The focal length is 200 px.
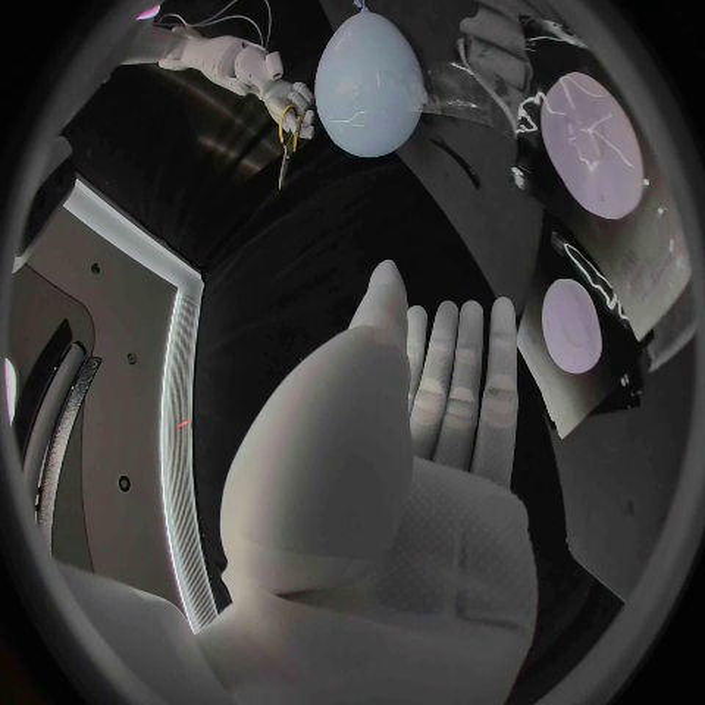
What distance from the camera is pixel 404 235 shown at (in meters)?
0.741

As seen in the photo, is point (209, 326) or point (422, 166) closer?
point (422, 166)

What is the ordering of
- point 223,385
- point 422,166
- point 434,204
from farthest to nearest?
point 223,385
point 434,204
point 422,166

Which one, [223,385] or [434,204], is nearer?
[434,204]

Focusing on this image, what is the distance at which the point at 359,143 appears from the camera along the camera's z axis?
0.247 meters

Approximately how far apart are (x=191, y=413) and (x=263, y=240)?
3.560ft

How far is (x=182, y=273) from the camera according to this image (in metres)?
1.240

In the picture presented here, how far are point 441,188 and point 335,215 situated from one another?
2.305 feet

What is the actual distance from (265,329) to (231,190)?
0.900 m

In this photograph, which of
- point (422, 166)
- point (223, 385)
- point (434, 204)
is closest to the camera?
point (422, 166)

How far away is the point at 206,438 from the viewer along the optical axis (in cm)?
100.9

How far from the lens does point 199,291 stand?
1381 mm

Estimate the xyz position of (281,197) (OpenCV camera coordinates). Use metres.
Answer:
(-0.493, -0.836, 1.119)

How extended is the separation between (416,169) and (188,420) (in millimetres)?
1660

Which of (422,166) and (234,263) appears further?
(234,263)

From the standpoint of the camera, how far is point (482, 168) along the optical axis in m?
0.195

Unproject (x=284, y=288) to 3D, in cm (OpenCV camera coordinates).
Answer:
(-36.0, -26.6, 94.9)

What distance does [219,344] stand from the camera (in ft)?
3.654

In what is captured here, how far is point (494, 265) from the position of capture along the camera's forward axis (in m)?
0.265

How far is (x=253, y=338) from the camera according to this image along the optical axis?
3.207 feet

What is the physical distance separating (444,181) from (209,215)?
62.11 inches

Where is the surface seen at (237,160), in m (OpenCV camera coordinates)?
(-0.754, -0.990, 0.908)

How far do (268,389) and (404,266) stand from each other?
0.728m
